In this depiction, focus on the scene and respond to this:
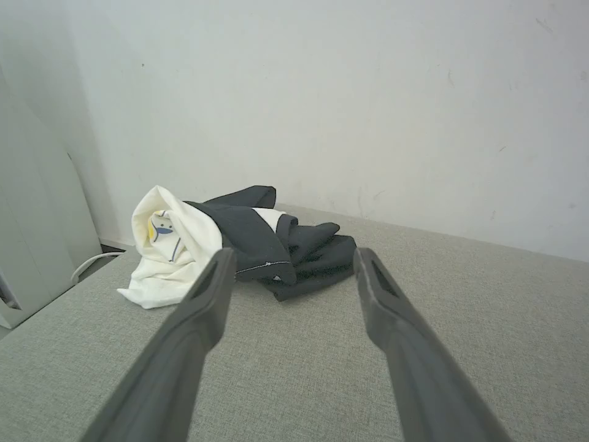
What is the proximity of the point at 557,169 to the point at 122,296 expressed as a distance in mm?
720

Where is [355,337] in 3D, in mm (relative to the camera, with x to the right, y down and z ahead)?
(56, 107, 268)

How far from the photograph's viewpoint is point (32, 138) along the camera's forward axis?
758 mm

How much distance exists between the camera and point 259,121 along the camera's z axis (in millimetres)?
685

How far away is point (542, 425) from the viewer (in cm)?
19.7

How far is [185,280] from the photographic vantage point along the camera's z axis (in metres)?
0.329

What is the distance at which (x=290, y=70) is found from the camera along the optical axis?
2.021 ft

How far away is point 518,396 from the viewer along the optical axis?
0.216 m

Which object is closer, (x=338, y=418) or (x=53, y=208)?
(x=338, y=418)

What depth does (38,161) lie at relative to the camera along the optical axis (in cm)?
77.9

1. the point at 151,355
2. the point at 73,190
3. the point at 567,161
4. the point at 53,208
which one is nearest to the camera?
the point at 151,355

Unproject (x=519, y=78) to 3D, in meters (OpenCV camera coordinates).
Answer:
(0.381, -0.242, 0.490)

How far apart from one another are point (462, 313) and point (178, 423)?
31.1cm

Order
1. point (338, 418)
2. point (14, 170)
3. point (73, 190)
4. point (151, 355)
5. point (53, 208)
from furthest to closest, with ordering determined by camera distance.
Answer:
point (73, 190)
point (53, 208)
point (14, 170)
point (338, 418)
point (151, 355)

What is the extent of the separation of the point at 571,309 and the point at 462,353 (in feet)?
0.541

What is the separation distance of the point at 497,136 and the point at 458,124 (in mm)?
72

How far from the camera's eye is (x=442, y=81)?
0.532 m

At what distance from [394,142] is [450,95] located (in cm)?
12.6

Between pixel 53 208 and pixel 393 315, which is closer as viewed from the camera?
pixel 393 315

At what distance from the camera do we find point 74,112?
2.811 feet

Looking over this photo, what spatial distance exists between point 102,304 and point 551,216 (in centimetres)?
75.4

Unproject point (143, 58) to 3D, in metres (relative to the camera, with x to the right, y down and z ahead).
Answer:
(-0.349, -0.377, 0.715)
